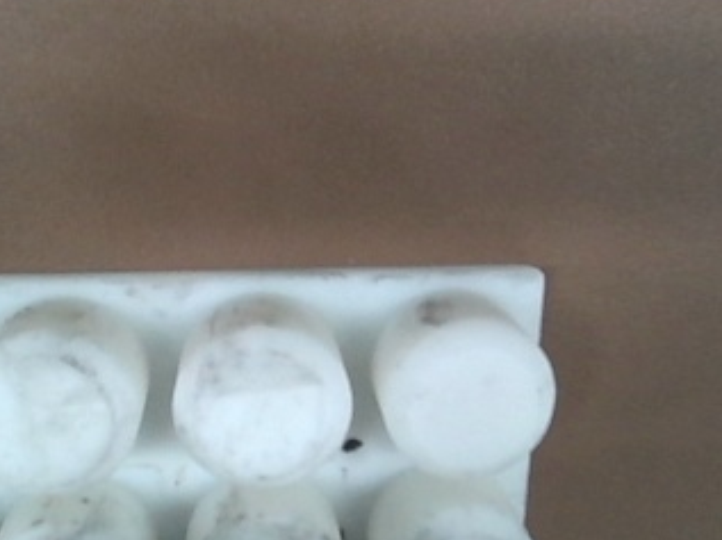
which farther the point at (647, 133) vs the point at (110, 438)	point at (647, 133)
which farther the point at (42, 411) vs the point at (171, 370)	point at (171, 370)
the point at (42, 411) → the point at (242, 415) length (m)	0.03
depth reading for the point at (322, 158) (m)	0.15
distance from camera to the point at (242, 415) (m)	0.13
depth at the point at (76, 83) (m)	0.14
